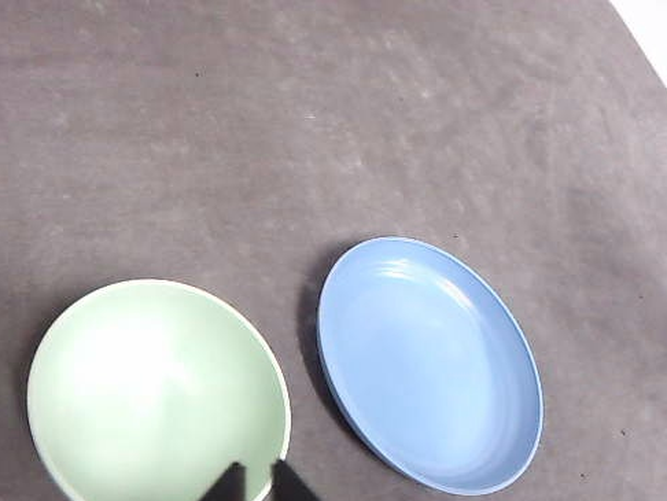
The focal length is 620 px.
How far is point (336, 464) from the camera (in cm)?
40.7
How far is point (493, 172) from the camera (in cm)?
64.4
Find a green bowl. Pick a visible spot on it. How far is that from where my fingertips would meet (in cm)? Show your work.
Where the fingertips would meet: pixel (265, 479), depth ≈ 12.3 cm
Green bowl: pixel (157, 387), depth ≈ 36.8 cm
Forward = object depth - fingertip depth = 36.8 - 12.3 = 24.5 cm
Right of the fingertips ≈ -6.2 cm
Down from the fingertips ≈ 0.4 cm
Total distance = √(forward² + right² + down²) = √(24.5² + (-6.2)² + 0.4²) = 25.3 cm
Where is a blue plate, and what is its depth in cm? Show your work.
Position in the image: (431, 369)
Edge pixels: (351, 250), (508, 484)
Apparent size = √((508 - 351)² + (484 - 250)²) = 282 px
Actual size ≈ 19.8 cm
Distance = focal length × actual size / apparent size = 620 × 19.8 / 282 = 43.5 cm
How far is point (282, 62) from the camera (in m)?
0.567
